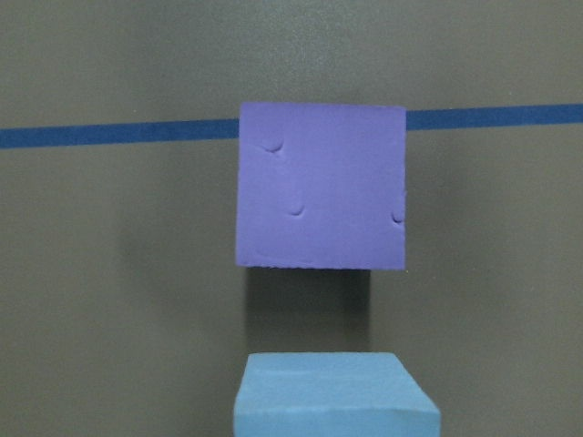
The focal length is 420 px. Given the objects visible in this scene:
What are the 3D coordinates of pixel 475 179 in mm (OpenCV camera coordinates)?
(93, -19, 211)

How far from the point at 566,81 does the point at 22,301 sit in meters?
0.295

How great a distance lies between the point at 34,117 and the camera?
0.211 m

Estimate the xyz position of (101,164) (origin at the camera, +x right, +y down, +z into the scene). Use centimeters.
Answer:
(-9.5, -2.6, 21.0)

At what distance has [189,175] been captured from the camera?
8.26 inches

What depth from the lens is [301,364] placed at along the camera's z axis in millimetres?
155

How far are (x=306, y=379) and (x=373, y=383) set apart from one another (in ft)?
0.073

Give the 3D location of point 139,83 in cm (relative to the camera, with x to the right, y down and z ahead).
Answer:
(-7.6, -6.7, 21.1)

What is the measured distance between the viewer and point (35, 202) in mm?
209

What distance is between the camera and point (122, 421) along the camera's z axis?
0.205 m

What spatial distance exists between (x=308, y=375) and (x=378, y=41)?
0.538 ft

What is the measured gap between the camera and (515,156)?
0.695 feet

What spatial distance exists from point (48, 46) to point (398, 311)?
221 mm

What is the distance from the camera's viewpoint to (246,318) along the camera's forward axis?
207mm

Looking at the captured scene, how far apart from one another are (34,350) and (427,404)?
186mm

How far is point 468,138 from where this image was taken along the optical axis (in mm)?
212

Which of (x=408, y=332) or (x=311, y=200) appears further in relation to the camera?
(x=408, y=332)

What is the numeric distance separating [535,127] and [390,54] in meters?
0.082

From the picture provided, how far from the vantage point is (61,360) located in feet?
0.675

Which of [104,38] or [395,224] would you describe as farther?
[104,38]

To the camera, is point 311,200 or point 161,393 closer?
point 311,200
